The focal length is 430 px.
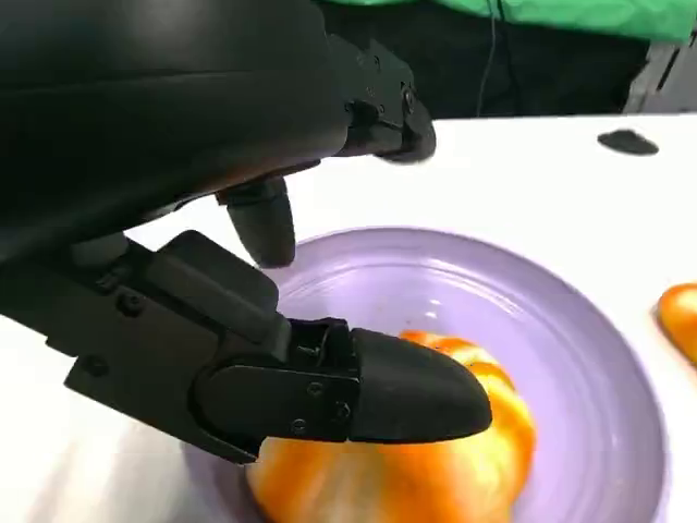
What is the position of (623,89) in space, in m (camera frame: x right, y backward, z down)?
(0.479, -0.755, -0.310)

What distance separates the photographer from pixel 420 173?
1.302 feet

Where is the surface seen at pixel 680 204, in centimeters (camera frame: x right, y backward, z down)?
(27.7, -36.1, -5.0)

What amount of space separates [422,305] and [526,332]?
0.188ft

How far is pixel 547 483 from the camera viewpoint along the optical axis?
168 millimetres

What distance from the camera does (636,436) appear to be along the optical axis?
0.556 feet

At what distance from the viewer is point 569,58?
70.3 centimetres

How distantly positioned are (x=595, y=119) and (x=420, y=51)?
0.281 meters

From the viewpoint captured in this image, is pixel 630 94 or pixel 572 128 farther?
pixel 630 94

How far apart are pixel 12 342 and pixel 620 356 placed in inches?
12.46

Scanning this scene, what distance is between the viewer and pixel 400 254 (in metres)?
0.268

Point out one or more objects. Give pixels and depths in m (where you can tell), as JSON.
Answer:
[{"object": "plate", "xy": [589, 361], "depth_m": 0.204}, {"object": "bread", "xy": [436, 478]}]

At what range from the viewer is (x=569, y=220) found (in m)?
0.337

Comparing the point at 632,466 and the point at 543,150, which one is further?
the point at 543,150

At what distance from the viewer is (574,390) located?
0.647 feet

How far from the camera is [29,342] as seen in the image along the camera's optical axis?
23.8 cm

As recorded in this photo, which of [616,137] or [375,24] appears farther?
[375,24]
